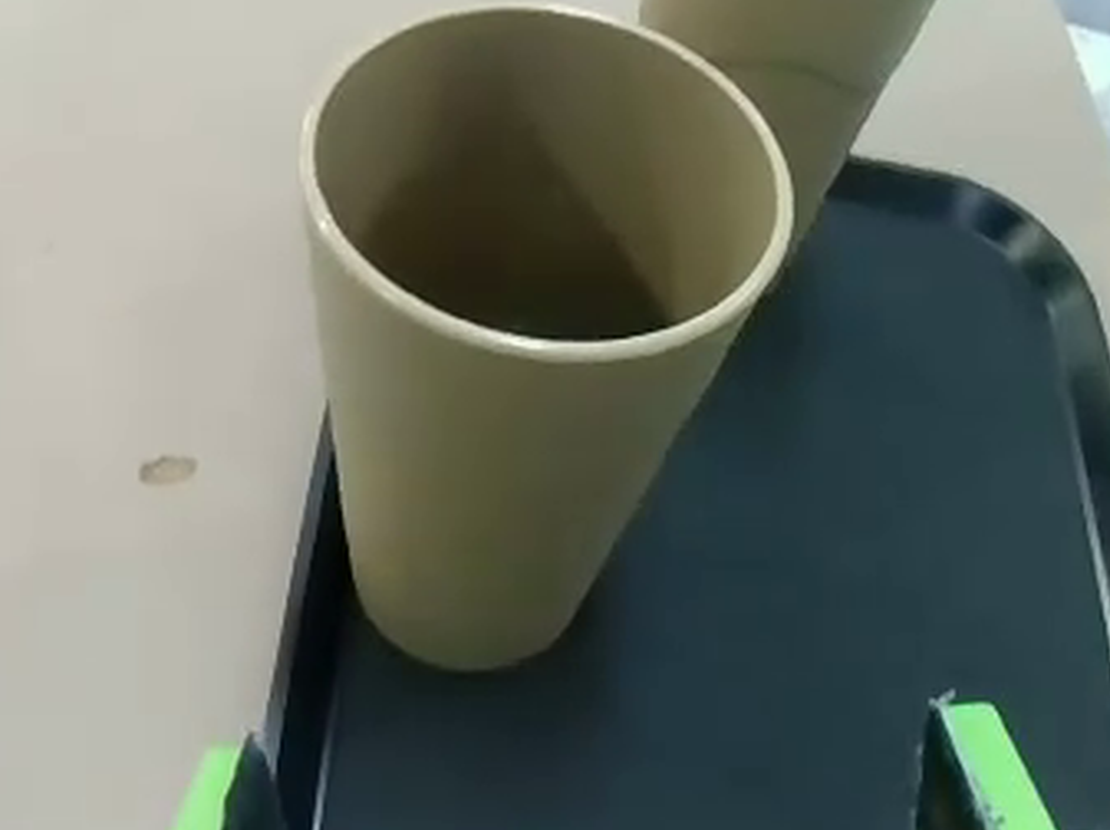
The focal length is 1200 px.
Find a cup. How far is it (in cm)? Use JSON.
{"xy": [541, 195], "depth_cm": 26.0}
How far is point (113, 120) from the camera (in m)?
0.404
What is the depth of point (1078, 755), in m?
0.324
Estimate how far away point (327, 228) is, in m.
0.184
